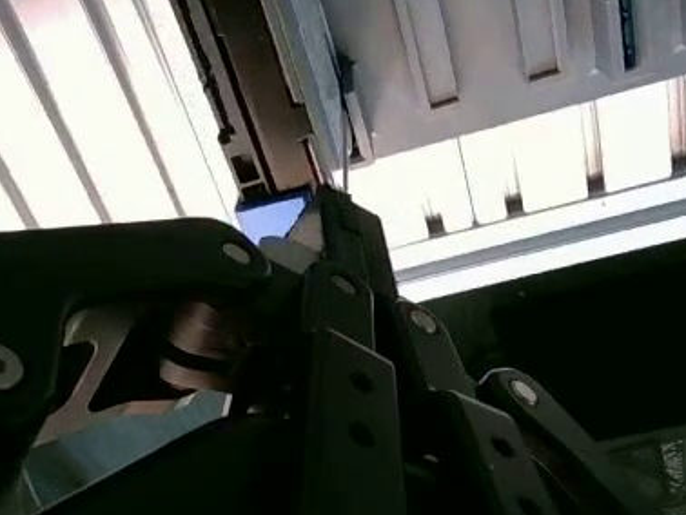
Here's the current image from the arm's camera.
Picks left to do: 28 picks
[request] Checking: how far is the spot near column 245, row 35 from my camera right now in centimetres?
[reply] Approx. 16.8 cm.
[request] how far is it the spot near column 245, row 35 to point column 608, row 209
Give it in centimetres.
[reply] Approx. 25.1 cm.
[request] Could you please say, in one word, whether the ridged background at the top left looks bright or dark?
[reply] Bright
[request] What's the as-the-crow-flies distance from point column 554, row 291 to point column 485, row 245 in centimetres?
[reply] Approx. 100.8 cm.
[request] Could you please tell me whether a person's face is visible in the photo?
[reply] No, there is no person's face visible in the photo.
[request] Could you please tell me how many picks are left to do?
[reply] There are 28 picks left to do.
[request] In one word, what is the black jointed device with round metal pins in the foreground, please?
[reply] Gripper
